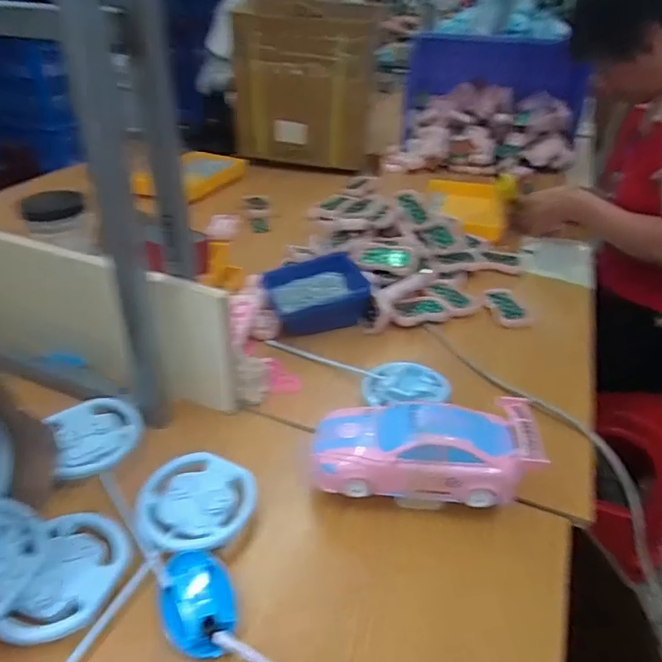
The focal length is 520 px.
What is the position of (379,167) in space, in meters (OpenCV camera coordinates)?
(0.119, -0.401, 1.272)

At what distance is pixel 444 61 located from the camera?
4.353 feet

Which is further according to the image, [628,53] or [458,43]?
[458,43]

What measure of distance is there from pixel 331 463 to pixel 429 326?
320 mm

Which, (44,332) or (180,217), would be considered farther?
(44,332)

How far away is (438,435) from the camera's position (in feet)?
1.587

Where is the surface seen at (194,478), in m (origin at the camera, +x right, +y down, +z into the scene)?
(-0.129, 0.140, 0.492)

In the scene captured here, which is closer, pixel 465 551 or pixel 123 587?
pixel 123 587

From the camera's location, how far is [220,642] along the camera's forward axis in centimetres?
37.9

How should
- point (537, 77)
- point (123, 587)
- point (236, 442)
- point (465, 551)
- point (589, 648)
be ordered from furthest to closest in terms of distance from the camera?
point (537, 77), point (589, 648), point (236, 442), point (465, 551), point (123, 587)

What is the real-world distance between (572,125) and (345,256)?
33.89 inches

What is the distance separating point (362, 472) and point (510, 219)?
28.96 inches

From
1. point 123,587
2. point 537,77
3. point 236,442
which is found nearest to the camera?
point 123,587

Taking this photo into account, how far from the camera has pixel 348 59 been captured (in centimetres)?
110.2

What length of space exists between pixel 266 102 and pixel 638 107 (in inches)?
29.70

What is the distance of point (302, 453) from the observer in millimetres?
543

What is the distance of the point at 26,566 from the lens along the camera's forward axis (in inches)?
15.76

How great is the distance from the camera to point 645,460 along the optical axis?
3.222ft

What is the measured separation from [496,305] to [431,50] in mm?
860

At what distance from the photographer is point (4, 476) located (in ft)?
1.449

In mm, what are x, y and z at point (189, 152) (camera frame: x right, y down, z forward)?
(-340, -429, 1246)

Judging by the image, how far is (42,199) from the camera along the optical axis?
672 mm

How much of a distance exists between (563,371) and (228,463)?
44.8 cm
